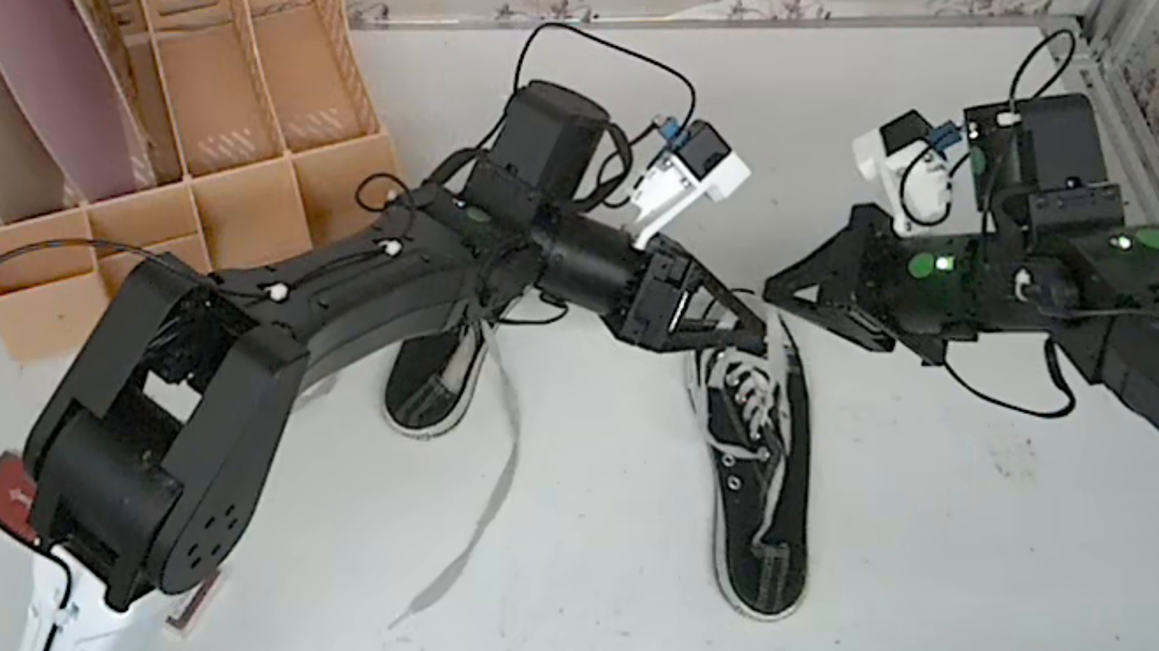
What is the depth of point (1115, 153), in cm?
117.0
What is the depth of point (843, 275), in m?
0.741
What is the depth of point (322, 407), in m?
0.968
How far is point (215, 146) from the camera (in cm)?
114.6
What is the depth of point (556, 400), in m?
0.976
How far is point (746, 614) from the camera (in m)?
0.862
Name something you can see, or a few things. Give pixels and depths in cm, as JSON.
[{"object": "pink folder", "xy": [65, 74], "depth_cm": 100.9}]
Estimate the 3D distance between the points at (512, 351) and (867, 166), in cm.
32.7
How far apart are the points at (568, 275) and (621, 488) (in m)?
0.207
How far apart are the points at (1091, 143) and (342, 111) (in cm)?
66.1
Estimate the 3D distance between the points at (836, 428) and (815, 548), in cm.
10.2
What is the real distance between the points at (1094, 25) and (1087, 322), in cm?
77.1
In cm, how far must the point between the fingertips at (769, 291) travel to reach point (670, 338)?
7.6
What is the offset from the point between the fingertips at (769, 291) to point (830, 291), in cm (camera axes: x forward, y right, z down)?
-9.6, 1.2, -1.1
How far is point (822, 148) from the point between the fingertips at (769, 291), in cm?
9.9
